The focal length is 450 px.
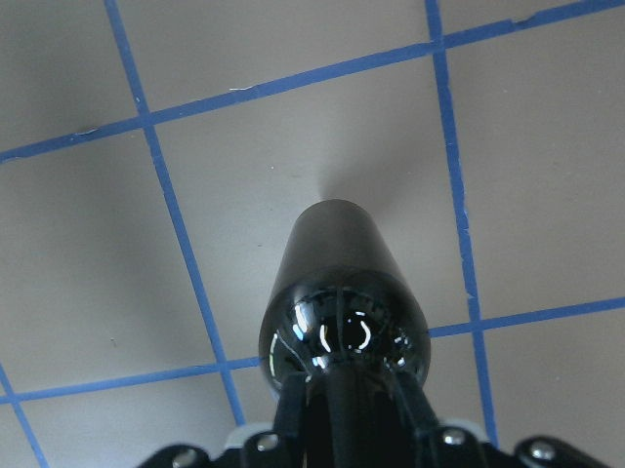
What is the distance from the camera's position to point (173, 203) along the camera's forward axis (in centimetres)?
39.7

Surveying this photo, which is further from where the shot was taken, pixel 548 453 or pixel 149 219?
pixel 149 219

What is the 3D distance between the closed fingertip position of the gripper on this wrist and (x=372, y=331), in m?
0.027

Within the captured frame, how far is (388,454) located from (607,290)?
35.0cm

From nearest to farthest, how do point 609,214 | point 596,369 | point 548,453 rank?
point 548,453, point 609,214, point 596,369

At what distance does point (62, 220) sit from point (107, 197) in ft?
0.173

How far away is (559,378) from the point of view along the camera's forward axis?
16.09 inches

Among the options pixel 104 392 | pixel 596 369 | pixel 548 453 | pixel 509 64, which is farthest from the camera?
pixel 104 392

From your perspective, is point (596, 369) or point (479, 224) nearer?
point (479, 224)

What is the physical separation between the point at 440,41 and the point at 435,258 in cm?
17.4

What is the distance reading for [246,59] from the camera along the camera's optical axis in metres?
0.357

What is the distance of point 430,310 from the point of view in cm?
40.2

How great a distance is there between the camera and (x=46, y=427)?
1.591 ft

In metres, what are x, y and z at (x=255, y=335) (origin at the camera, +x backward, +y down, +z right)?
(-0.427, 0.099, -0.060)

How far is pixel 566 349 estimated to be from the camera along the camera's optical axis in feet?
1.312

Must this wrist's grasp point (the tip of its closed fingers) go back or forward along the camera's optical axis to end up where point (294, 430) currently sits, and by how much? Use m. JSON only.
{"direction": "back", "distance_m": 0.045}

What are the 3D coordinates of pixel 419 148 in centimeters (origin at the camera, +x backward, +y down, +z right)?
(-36.3, -6.7, 8.1)

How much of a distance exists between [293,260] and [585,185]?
264 millimetres

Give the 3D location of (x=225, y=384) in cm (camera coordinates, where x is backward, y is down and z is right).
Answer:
(-44.6, 15.2, -9.2)

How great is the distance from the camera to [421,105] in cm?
35.3

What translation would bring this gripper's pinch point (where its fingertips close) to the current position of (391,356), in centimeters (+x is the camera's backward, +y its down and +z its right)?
(-1.2, -1.2, 1.7)

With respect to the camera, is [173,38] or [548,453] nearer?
[548,453]

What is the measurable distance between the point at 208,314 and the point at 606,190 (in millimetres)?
358

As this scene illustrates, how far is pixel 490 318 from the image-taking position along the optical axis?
1.307 feet

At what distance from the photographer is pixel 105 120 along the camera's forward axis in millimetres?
382

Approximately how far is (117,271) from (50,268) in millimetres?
68

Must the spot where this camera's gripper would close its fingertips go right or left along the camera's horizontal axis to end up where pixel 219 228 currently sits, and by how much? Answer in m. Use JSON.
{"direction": "left", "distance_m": 0.099}
